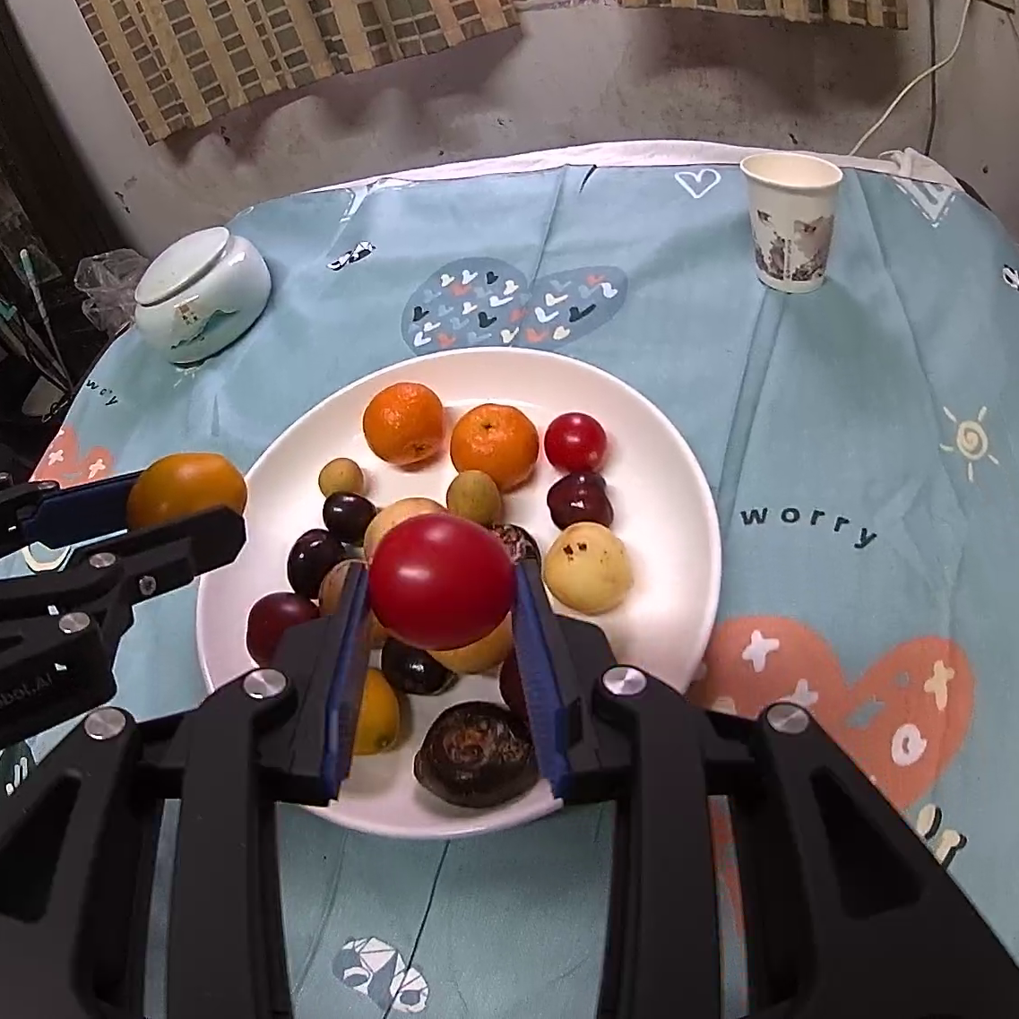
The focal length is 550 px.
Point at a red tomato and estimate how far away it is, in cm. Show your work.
Position in the image: (441, 575)
Edges: (368, 582), (513, 582)
Size in pixels = 513 - 368 = 145 px
Actual size: about 3.1 cm
Depth = focal length * actual size / size in pixels = 550 * 3.1 / 145 = 11.8 cm
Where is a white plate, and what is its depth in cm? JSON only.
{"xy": [665, 519], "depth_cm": 23.3}
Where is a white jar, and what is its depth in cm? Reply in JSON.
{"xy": [207, 289], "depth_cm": 43.1}
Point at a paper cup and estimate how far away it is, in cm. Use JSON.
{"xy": [790, 187], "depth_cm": 25.7}
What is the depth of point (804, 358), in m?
0.28
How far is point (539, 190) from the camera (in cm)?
47.1
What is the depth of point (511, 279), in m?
0.41
